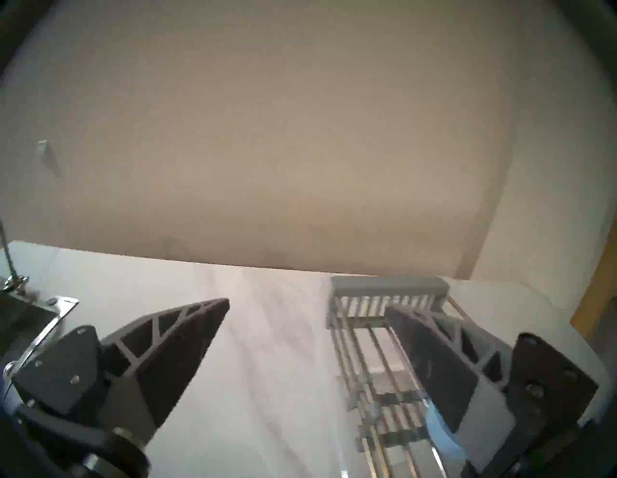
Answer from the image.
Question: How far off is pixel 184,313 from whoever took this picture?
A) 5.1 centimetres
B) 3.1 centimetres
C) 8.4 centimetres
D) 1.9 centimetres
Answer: C) 8.4 centimetres

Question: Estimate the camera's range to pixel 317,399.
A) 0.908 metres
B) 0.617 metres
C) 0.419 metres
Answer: C) 0.419 metres

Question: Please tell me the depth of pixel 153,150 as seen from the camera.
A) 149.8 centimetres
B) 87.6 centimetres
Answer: B) 87.6 centimetres

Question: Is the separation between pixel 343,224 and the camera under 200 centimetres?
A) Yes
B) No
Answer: A) Yes

